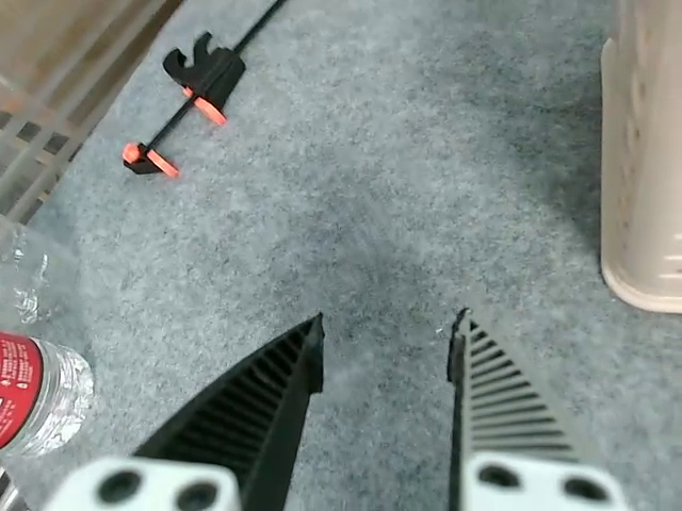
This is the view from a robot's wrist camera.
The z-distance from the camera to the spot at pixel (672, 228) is 135 millimetres.
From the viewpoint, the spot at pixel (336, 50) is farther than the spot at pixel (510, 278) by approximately 107 millimetres.
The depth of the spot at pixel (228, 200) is 289 millimetres.
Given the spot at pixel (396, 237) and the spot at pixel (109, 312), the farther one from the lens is the spot at pixel (109, 312).
